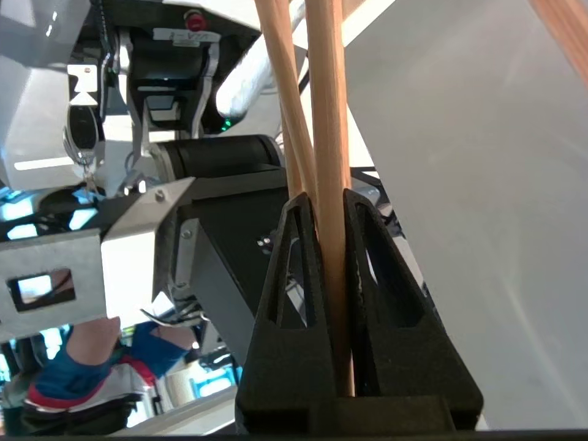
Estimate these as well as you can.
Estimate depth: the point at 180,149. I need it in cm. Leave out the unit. 48.6
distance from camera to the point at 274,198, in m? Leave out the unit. 0.455
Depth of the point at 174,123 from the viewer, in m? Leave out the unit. 0.715
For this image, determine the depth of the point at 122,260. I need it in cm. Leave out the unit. 39.2
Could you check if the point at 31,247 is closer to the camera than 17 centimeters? No.
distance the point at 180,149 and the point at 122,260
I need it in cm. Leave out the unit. 16.0
